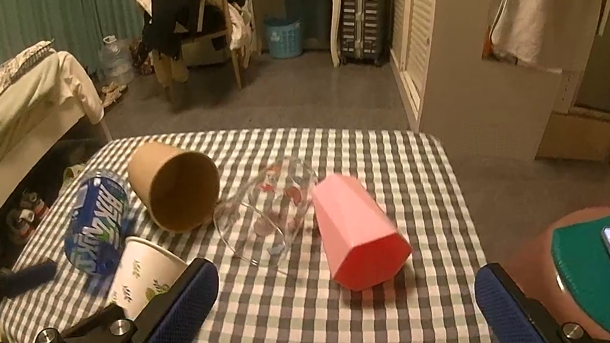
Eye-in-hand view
Question: What's the actual width across the pink cup?
Answer: 5.7 centimetres

Question: What is the real-world size of the pink cup at its longest?
Answer: 10.7 centimetres

Question: Say the depth of the pink cup.
Answer: 22.1 centimetres

